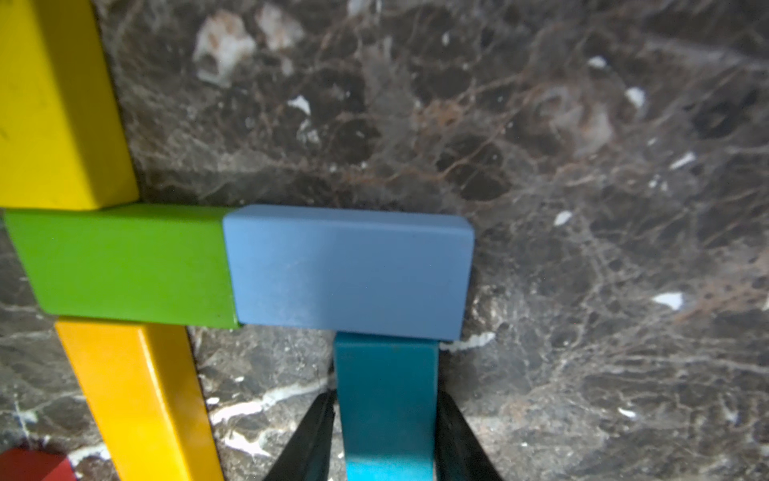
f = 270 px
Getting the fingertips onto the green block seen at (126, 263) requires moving 6.7 cm to the left, 5.2 cm up and 0.2 cm back.
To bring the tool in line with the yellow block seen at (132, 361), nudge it left.
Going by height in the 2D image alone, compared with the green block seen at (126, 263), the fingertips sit lower.
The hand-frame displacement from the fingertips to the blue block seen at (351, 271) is 0.8 cm to the left, 5.3 cm up and 0.6 cm back.
